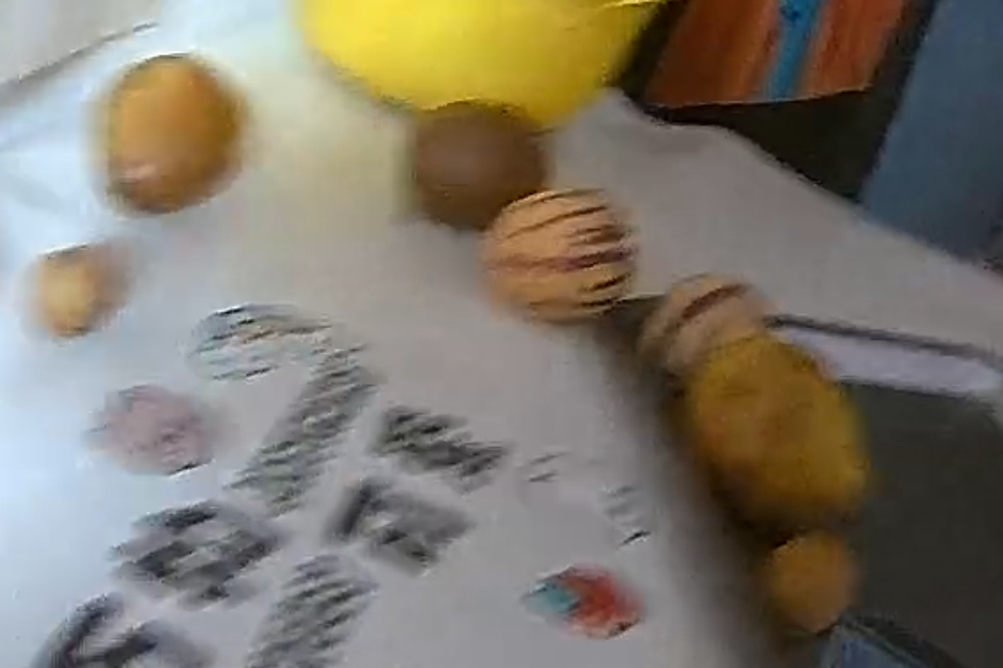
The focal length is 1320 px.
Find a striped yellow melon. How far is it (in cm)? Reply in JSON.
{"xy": [560, 252], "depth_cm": 46.5}
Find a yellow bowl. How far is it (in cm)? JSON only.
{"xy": [433, 27], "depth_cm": 58.7}
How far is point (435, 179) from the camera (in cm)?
52.7
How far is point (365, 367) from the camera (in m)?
0.422
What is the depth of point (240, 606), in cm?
30.4
